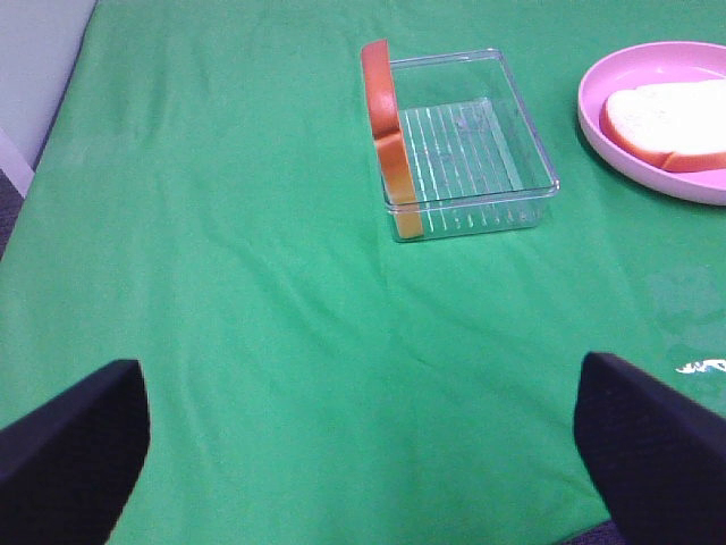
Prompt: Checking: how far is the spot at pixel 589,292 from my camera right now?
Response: 418mm.

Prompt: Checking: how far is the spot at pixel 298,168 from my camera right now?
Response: 525mm.

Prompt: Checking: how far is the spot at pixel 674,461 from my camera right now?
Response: 89mm.

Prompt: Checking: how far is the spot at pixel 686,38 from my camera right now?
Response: 613mm.

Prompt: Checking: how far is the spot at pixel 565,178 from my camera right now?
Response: 493mm.

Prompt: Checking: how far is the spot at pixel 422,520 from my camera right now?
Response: 329mm.

